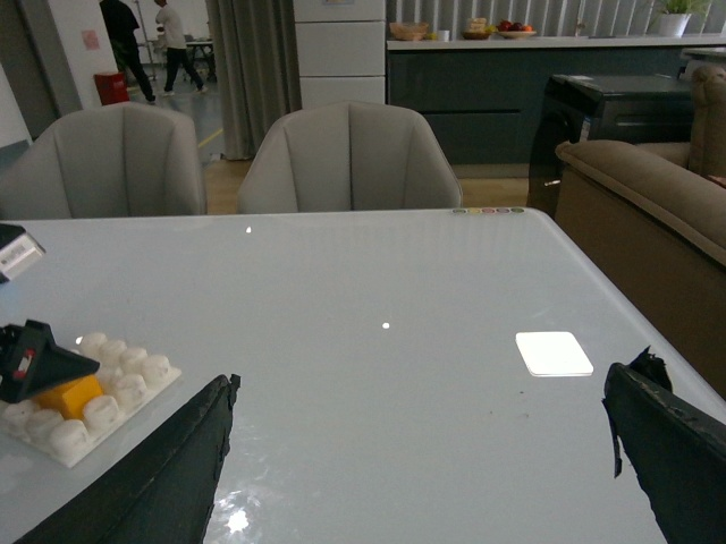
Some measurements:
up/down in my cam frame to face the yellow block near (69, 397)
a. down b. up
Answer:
a. down
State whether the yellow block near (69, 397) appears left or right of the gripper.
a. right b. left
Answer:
b. left
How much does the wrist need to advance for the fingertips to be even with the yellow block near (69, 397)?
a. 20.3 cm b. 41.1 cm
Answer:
a. 20.3 cm
